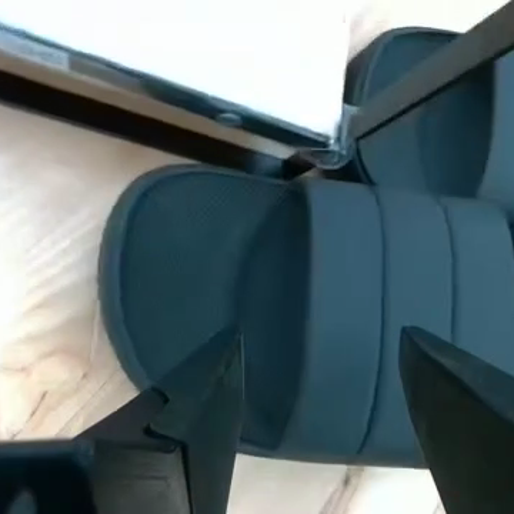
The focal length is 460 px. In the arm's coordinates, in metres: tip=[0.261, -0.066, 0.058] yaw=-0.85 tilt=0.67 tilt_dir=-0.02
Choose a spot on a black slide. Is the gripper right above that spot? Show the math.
Black slide: at (323, 263)
Going straight down, the gripper lands at: (263, 337)
Error right in the picture ≈ 0.012 m
Error up in the picture ≈ 0.021 m
Picture right, in the arm's axes = (cos(yaw), sin(yaw)) = (cos(-0.85), sin(-0.85)) = (0.660, -0.751)
Picture up, in the arm's axes = (-sin(yaw), cos(yaw)) = (0.751, 0.660)
Move = error right · picture right + error up · picture up = 0.012 · (0.660, -0.751) + 0.021 · (0.751, 0.660) = (0.024, 0.005) m
Target = tip + move = (0.261, -0.066) + (0.024, 0.005) = (0.285, -0.061) m
Distance to move = √(0.024² + 0.005²) = 0.025 m
Lined up (within 0.02 m)? 0.025 ≥ 0.02, so no
